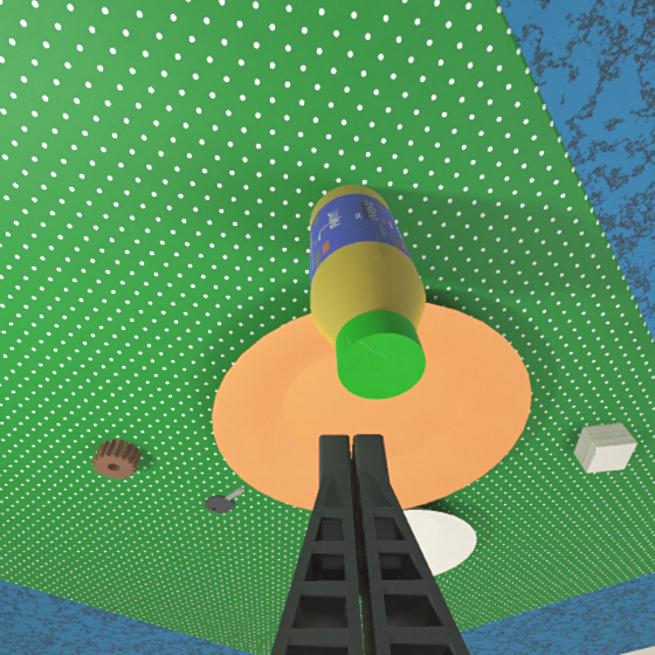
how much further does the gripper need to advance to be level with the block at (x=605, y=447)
11.9 centimetres
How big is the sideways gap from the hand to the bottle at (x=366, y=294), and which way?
right by 0.7 centimetres
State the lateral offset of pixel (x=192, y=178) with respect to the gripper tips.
left by 7.7 centimetres
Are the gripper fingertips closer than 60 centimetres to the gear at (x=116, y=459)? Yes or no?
yes
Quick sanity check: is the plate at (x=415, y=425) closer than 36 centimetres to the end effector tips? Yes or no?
yes
